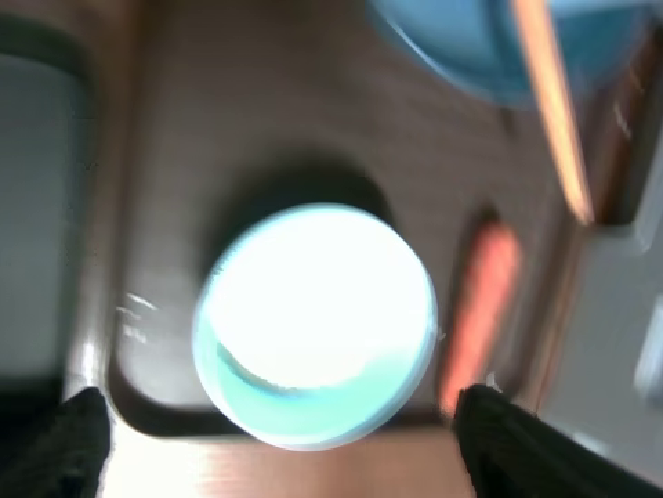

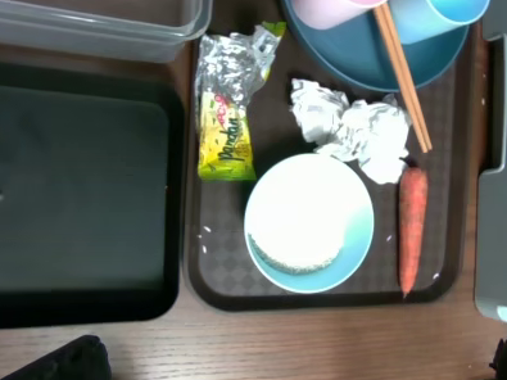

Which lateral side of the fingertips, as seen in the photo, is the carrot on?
right
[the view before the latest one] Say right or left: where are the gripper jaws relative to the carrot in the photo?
left
